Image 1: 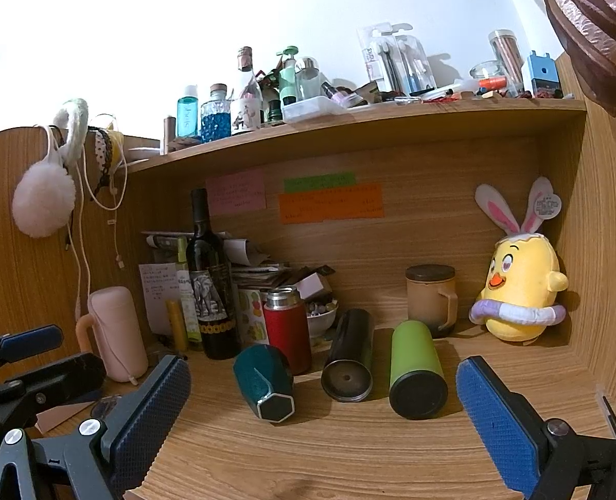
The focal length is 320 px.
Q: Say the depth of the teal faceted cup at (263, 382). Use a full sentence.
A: Measured from the camera, the teal faceted cup at (263, 382) is 0.334 m away.
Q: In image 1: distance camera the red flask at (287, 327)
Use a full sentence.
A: In camera coordinates, the red flask at (287, 327) has a depth of 0.438 m.
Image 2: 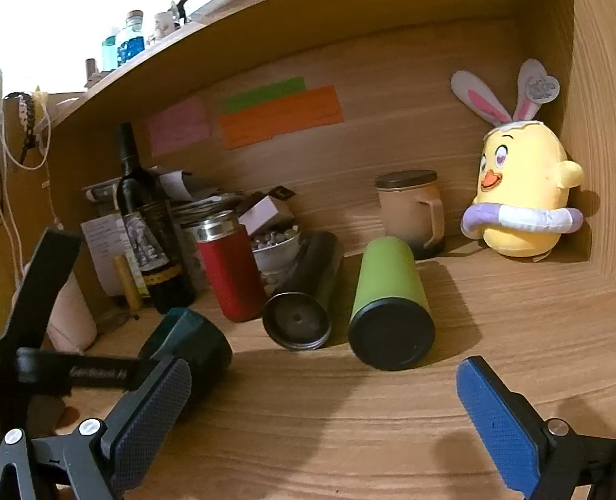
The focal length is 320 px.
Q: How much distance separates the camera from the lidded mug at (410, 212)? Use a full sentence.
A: The lidded mug at (410, 212) has a depth from the camera of 0.397 m.
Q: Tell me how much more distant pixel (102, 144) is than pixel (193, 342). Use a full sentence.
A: With pixel (193, 342) set to zero depth, pixel (102, 144) sits at 0.287 m.
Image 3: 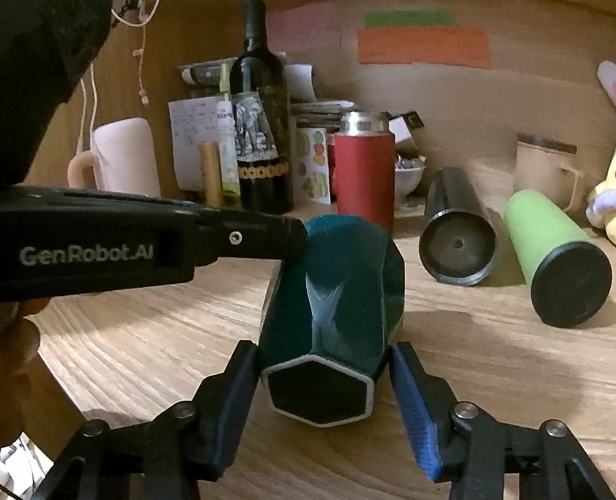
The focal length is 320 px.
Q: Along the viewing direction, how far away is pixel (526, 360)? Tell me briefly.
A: Along the camera's viewing axis, pixel (526, 360) is 0.148 m out.
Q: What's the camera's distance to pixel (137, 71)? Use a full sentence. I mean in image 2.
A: Seen from the camera, pixel (137, 71) lies at a depth of 0.315 m.
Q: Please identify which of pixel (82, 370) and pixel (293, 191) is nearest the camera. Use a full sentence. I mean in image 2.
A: Looking at pixel (82, 370) and pixel (293, 191), the camera sits closer to pixel (82, 370).
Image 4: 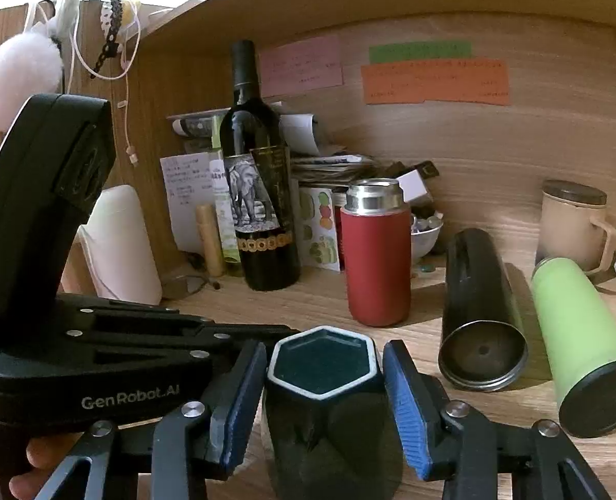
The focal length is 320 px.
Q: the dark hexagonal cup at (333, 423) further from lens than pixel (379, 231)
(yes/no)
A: No.
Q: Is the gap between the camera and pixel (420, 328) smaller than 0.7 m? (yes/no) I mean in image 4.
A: Yes.
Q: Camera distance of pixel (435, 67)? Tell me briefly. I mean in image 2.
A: Pixel (435, 67) is at a depth of 0.399 m.
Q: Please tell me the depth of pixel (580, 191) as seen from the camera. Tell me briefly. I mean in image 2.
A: The depth of pixel (580, 191) is 0.289 m.
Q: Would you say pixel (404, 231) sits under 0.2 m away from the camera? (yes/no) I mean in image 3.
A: No.
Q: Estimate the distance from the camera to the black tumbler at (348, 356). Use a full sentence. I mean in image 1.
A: The distance from the camera to the black tumbler at (348, 356) is 0.370 m.
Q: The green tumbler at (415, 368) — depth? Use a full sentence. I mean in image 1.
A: Relative to the camera, the green tumbler at (415, 368) sits at a depth of 0.305 m.
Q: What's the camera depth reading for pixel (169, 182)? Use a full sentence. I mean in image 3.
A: From where the picture was taken, pixel (169, 182) is about 0.484 m away.
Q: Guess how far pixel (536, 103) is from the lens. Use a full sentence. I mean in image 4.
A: From the look of it, pixel (536, 103) is 0.302 m from the camera.
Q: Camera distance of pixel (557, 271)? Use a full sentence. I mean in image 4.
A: Seen from the camera, pixel (557, 271) lies at a depth of 0.215 m.
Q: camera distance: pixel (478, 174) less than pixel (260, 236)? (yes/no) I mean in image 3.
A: No.
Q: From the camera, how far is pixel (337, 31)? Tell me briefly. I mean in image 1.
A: The distance between the lens and pixel (337, 31) is 0.571 m.
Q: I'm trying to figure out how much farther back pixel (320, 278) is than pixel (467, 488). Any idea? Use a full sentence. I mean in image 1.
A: The depth gap between pixel (467, 488) and the farther pixel (320, 278) is 0.402 m.
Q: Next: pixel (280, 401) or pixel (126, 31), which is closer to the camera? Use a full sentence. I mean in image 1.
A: When pixel (280, 401) and pixel (126, 31) are compared by distance to the camera, the closer is pixel (280, 401).
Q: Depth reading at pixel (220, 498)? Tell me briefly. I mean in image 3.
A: Along the camera's viewing axis, pixel (220, 498) is 0.096 m out.
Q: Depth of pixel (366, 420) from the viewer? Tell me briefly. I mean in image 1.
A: The distance from the camera to pixel (366, 420) is 0.321 m.
